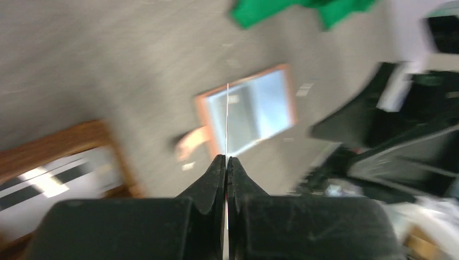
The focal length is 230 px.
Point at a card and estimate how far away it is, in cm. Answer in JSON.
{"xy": [227, 119], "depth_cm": 32.7}
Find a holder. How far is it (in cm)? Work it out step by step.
Location: (246, 111)
Opposite edges: (223, 85), (247, 149)
Apparent span = √((247 - 223)² + (149 - 85)²) = 68 px
True span ≈ 10.4 cm
Depth = focal length × true span / apparent span = 230 × 10.4 / 68 = 35.2 cm
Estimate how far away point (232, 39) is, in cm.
30.3
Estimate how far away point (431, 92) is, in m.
0.223
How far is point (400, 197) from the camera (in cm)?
35.6
